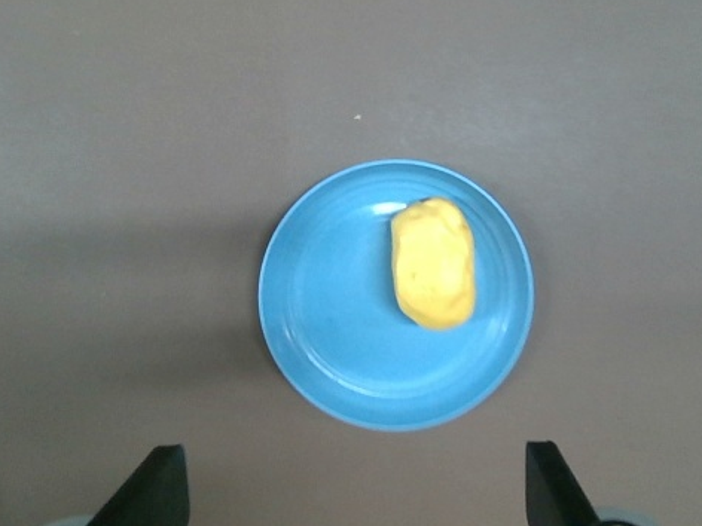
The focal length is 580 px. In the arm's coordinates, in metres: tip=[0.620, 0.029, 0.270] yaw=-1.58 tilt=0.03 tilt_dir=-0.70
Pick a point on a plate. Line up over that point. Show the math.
Plate: at (339, 317)
Going straight down, the gripper lands at: (369, 292)
Gap right in the picture ≈ -0.023 m
Gap up in the picture ≈ -0.018 m
Picture right, in the arm's axes = (cos(yaw), sin(yaw)) = (cos(-1.58), sin(-1.58)) = (-0.009, -1.000)
Picture up, in the arm's axes = (-sin(yaw), cos(yaw)) = (1.000, -0.009)
Move = gap right · picture right + gap up · picture up = -0.023 · (-0.009, -1.000) + (-0.018) · (1.000, -0.009) = (-0.018, 0.023) m
Goal = tip + move = (0.620, 0.029) + (-0.018, 0.023) = (0.602, 0.052) m
Length of the move = √((-0.018)² + 0.023²) = 0.029 m
Lined up before moving (within 0.02 m)? 0.029 ≥ 0.02, so no
